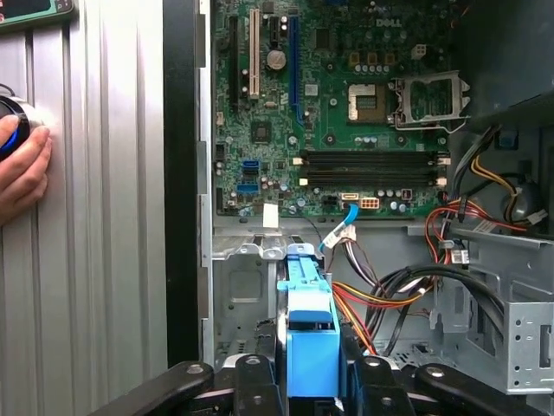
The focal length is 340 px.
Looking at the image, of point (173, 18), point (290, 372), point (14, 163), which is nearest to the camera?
point (290, 372)

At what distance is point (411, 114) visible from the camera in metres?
0.35

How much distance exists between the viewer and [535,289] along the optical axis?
0.24m

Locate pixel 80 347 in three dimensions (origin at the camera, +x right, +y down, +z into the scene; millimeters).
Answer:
(-220, 150, 378)

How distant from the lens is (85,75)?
0.37 metres

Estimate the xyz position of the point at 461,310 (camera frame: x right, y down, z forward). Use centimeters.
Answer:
(17.6, 9.3, 32.2)

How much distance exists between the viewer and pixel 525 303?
21.9 centimetres

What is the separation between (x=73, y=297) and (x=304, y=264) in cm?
30.7

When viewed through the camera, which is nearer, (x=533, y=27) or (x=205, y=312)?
(x=205, y=312)

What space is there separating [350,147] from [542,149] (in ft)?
0.69

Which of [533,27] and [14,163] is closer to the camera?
[533,27]

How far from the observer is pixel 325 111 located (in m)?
0.36

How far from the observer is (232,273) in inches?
14.78

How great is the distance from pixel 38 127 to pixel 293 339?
0.36m

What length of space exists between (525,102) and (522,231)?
0.495ft

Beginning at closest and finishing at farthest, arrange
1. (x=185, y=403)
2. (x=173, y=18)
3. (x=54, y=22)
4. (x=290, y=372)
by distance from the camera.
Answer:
1. (x=185, y=403)
2. (x=290, y=372)
3. (x=173, y=18)
4. (x=54, y=22)

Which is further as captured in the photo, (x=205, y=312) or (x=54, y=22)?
(x=54, y=22)

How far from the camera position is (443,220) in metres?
0.35

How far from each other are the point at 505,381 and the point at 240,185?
0.27 metres

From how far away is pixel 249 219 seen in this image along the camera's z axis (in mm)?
363

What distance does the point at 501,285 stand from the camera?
276mm

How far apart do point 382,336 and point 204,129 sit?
0.30m

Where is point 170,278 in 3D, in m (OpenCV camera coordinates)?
(-0.063, 0.039, 0.202)
